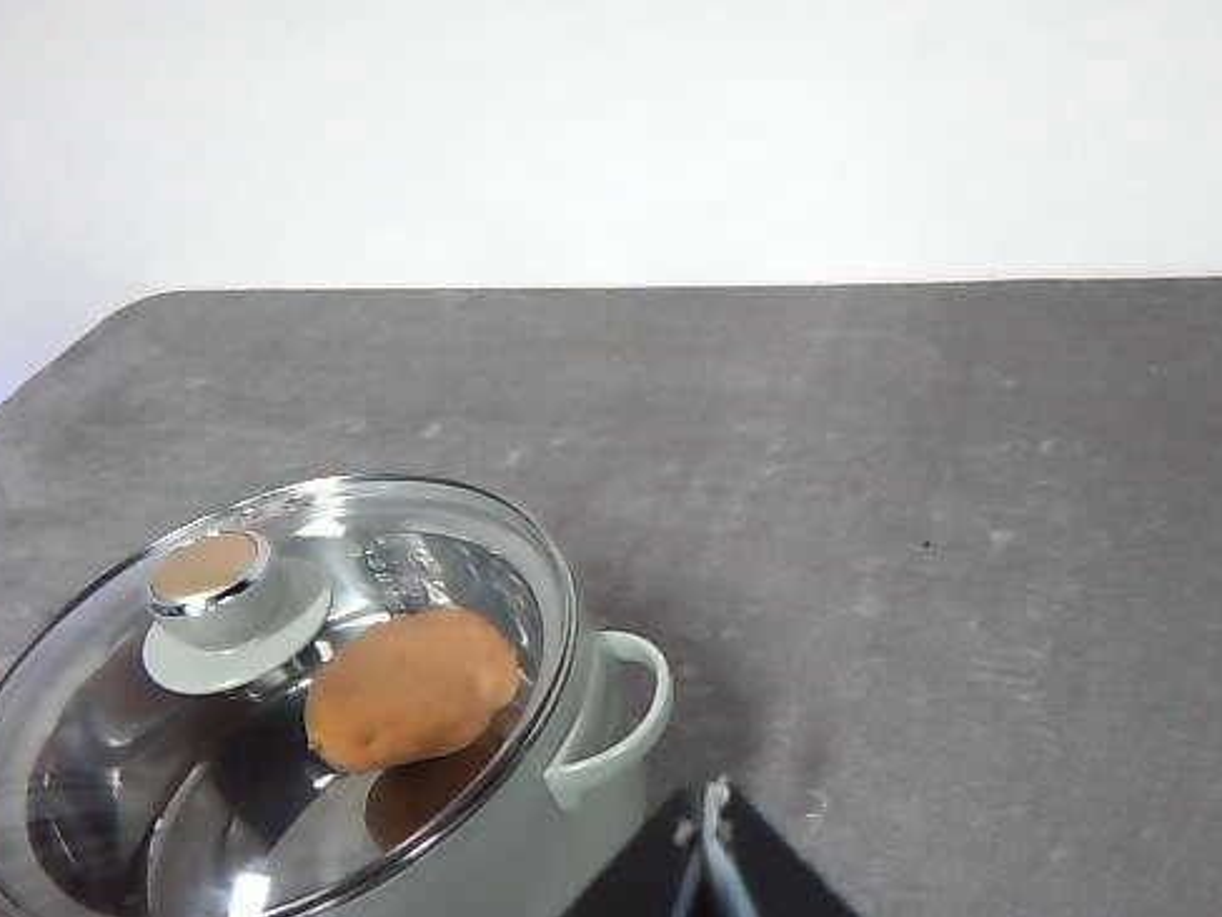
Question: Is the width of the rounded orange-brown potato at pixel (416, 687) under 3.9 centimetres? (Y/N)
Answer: N

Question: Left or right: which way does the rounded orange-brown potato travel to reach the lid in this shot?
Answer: left

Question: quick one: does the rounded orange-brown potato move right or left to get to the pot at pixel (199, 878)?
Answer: left

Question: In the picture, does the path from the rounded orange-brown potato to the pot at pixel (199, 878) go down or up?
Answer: down

